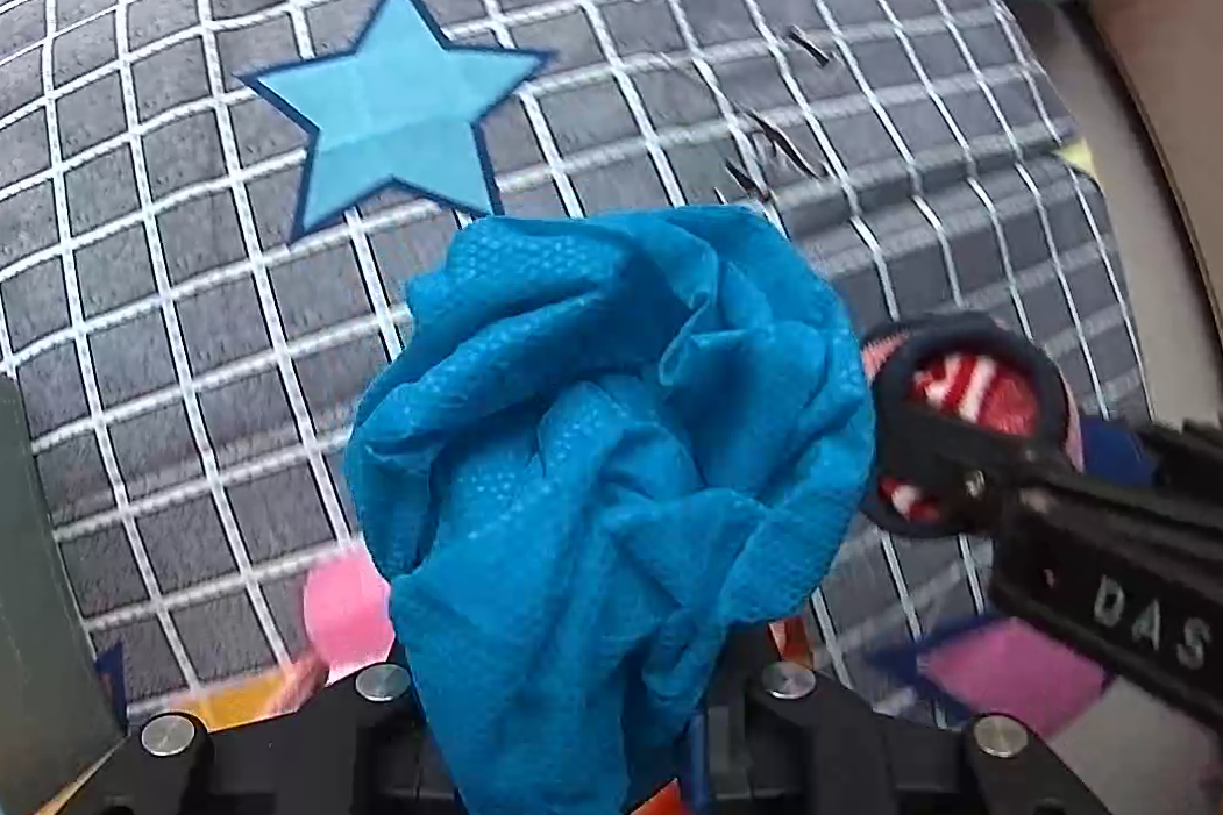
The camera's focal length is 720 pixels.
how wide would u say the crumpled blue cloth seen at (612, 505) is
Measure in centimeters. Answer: Around 5.3 cm
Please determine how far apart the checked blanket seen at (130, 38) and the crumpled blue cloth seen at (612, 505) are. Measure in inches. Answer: Around 12.6 in
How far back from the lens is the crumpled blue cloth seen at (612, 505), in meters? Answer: Around 0.072 m
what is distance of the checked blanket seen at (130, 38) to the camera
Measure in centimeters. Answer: Around 25.2 cm
